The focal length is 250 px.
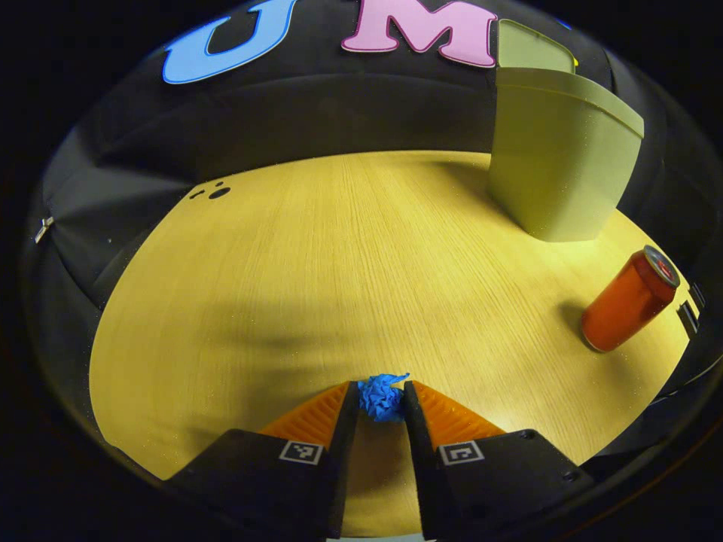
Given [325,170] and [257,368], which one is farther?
[325,170]

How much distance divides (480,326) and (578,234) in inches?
9.72

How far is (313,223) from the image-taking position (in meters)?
0.314

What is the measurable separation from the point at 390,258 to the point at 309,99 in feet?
1.395

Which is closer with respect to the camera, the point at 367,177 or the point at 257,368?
the point at 257,368

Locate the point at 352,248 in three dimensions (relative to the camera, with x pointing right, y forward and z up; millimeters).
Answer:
(-10, 270, 28)

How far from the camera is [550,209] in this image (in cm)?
22.2

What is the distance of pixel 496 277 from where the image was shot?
8.72 inches

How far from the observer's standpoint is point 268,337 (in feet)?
0.629

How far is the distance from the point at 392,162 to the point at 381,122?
0.121 metres

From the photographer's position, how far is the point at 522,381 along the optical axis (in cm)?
14.0

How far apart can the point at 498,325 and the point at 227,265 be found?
1.005 feet

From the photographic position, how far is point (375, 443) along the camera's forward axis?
11.2cm

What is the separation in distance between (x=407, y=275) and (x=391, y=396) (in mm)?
139

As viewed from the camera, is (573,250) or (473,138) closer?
(573,250)

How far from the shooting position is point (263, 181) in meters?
0.455

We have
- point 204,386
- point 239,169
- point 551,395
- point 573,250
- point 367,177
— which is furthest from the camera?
point 239,169

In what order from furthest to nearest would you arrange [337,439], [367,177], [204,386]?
1. [367,177]
2. [204,386]
3. [337,439]

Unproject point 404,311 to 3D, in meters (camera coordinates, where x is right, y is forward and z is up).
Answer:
(0.037, 0.203, -0.040)

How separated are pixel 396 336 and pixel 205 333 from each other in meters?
0.185

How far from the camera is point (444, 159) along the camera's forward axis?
492mm

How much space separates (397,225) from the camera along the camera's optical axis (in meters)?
0.297

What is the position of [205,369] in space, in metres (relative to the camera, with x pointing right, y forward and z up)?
(-0.143, 0.167, -0.098)
